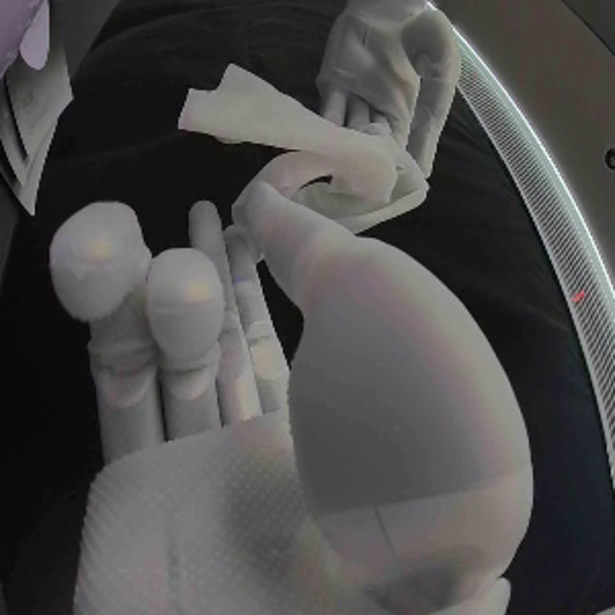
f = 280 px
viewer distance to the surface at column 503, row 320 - 0.78 meters
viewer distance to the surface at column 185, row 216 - 0.54 meters
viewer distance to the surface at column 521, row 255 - 0.96 meters
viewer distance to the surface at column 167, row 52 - 0.70 meters
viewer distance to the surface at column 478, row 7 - 1.07 meters
